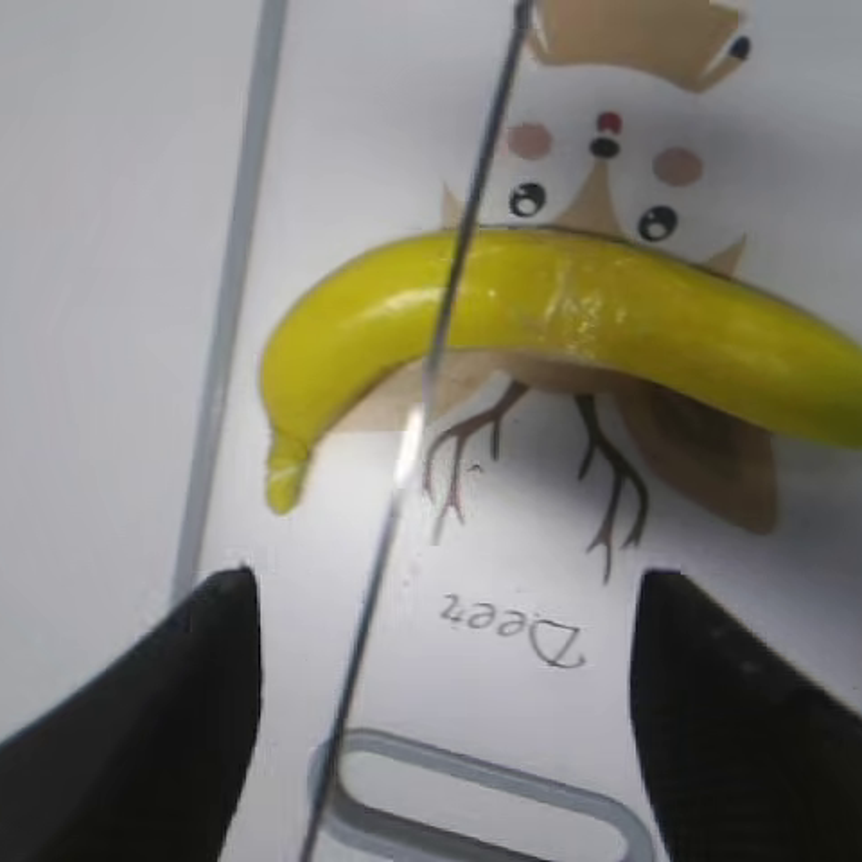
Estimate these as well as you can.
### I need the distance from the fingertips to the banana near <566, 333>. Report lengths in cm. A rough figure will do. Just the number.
13

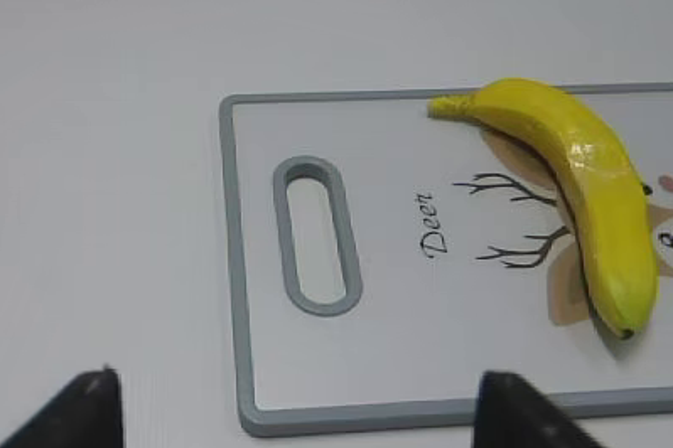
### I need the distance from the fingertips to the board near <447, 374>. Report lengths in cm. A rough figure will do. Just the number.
29

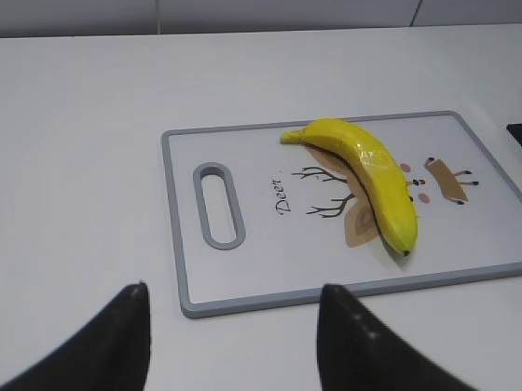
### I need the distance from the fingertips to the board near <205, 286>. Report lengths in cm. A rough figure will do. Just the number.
27

